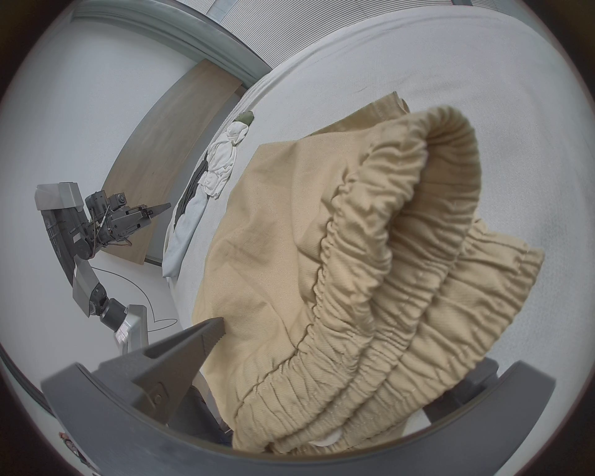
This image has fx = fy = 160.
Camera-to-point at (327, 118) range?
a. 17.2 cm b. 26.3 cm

a. 17.2 cm

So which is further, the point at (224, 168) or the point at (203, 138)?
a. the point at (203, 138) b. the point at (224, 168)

a. the point at (203, 138)

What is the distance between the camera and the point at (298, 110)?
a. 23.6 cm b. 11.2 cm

a. 23.6 cm

